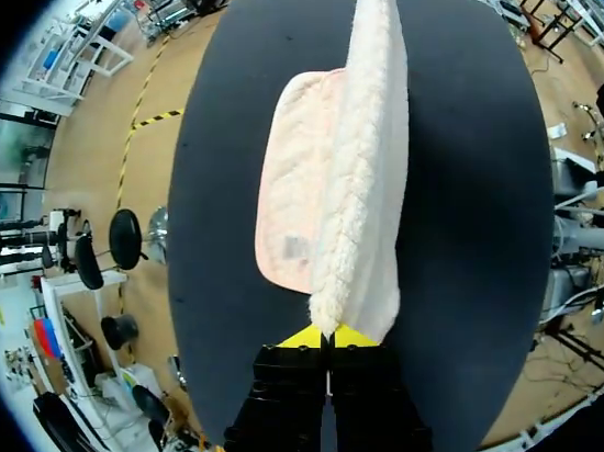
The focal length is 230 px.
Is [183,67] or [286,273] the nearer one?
[286,273]

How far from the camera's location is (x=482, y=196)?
25.1cm

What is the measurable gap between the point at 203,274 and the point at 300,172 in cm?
21.5

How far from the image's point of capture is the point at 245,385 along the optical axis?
0.328 meters

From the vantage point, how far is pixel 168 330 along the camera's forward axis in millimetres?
1205

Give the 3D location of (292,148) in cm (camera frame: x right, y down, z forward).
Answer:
(-1.4, -10.6, 30.6)

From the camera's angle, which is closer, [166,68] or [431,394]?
[431,394]

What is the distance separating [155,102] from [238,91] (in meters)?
1.497

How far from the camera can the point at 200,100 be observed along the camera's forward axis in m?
0.350

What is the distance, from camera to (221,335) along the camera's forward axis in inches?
13.16

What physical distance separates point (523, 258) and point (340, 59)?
1.391 ft

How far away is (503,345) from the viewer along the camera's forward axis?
0.234 meters

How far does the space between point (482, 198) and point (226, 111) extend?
412 millimetres

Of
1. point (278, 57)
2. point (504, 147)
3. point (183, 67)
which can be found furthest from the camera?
point (183, 67)

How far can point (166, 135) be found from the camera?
4.006 feet

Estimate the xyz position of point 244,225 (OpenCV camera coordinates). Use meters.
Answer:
(-0.082, -0.001, 0.324)

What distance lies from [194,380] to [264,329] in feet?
0.730

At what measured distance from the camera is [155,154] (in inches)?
48.78

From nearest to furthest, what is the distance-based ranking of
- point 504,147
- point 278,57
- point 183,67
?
point 504,147 → point 278,57 → point 183,67

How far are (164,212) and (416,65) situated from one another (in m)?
1.362

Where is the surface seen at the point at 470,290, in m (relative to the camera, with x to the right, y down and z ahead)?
(0.233, 0.089, 0.254)

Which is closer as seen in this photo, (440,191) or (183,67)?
(440,191)

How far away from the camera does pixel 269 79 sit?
322mm
